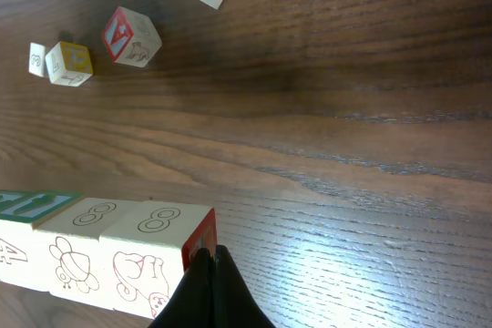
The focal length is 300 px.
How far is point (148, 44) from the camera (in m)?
0.228
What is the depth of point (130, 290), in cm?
9.9
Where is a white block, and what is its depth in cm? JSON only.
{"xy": [67, 235], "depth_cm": 10.4}
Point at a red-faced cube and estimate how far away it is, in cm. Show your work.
Position in the image: (130, 36)
Opposite edges: (106, 26), (156, 52)
Size in pixels = sqrt((156 - 106)^2 + (52 - 26)^2) = 56 px
Real size ≈ 4.2 cm
Depth = focal length * real size / size in pixels = 300 * 4.2 / 56 = 22.5 cm
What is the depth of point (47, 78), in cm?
34.6
